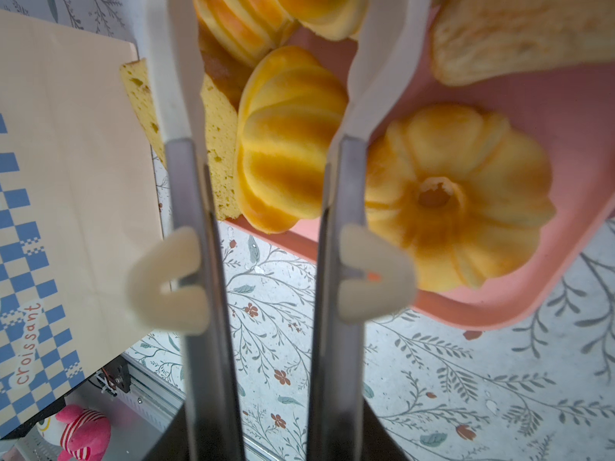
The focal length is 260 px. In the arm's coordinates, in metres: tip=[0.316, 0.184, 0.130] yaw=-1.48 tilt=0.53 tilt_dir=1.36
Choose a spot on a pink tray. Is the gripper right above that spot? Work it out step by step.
Pink tray: at (579, 108)
Spot straight below the gripper: (350, 252)
Offset right in the image ≈ 0.095 m
Offset up in the image ≈ 0.088 m
Image right, in the arm's axes = (cos(yaw), sin(yaw)) = (cos(-1.48), sin(-1.48)) = (0.091, -0.996)
Image up, in the arm's axes = (-sin(yaw), cos(yaw)) = (0.996, 0.091)
Move = offset right × image right + offset up × image up = 0.095 × (0.091, -0.996) + 0.088 × (0.996, 0.091) = (0.096, -0.087) m
Target = tip + move = (0.316, 0.184) + (0.096, -0.087) = (0.412, 0.097) m
Length of the move = √(0.096² + (-0.087)²) = 0.130 m
Lined up (within 0.02 m)? 0.130 ≥ 0.02, so no
